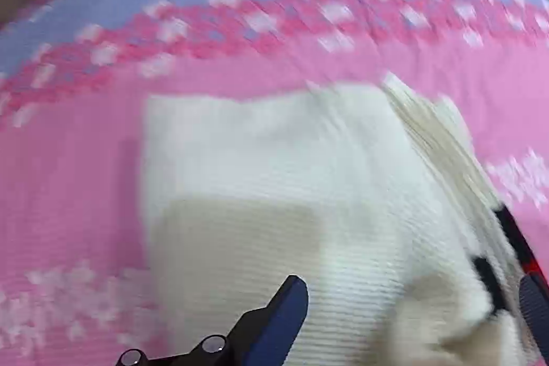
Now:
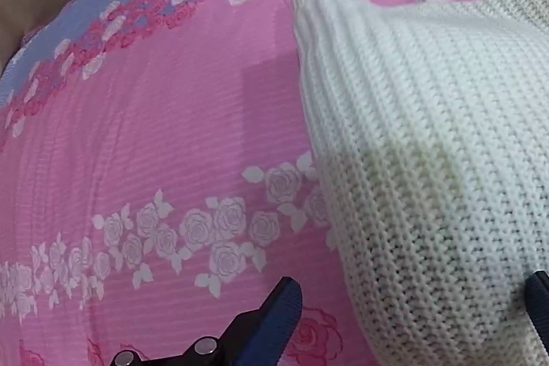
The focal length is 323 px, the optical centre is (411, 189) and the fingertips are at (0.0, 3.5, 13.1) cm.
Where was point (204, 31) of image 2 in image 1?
[118, 103]
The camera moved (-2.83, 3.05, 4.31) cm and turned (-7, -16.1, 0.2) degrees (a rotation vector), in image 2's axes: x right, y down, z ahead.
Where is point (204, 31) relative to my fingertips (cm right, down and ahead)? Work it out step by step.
In image 1: (118, 103)
Lens distortion: too large to triangulate
Estimated depth ≈ 21.9 cm
Right of the camera ≈ -18.5 cm
Down from the camera ≈ -14.0 cm
From the fingertips = (right, down, depth) - fingertips = (-18.5, -14.0, 21.9) - (0.0, 3.5, 13.1) = (-18.5, -17.5, 8.8) cm
Between the fingers? no
